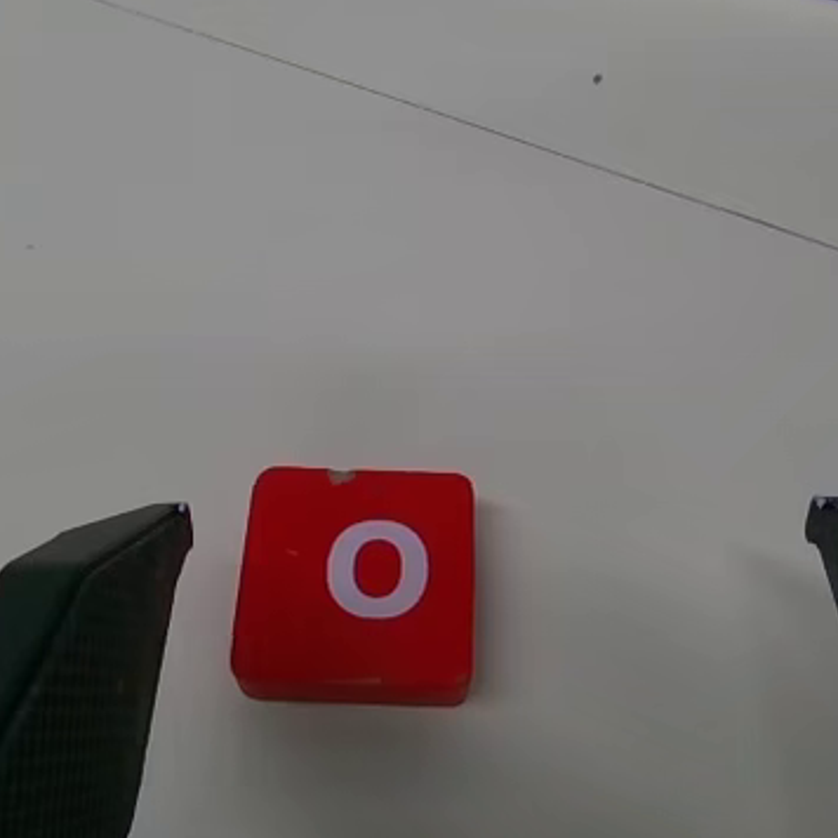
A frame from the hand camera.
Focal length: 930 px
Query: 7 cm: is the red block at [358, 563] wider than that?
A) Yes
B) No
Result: B) No
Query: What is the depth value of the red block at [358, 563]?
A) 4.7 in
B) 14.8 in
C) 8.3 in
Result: A) 4.7 in
